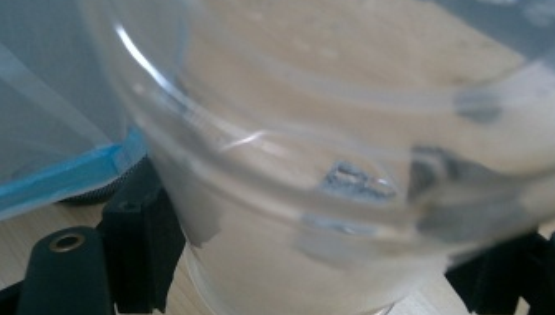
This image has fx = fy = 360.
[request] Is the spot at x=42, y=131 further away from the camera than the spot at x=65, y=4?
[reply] yes
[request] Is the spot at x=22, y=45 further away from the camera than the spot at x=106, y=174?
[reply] no
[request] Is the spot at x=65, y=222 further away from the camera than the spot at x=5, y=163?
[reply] yes
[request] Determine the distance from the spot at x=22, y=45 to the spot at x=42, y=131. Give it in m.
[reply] 0.049 m
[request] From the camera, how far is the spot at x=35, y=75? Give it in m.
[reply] 0.139 m
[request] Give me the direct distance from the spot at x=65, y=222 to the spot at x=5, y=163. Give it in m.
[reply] 0.164 m
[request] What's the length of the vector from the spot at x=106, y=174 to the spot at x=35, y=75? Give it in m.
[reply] 0.078 m
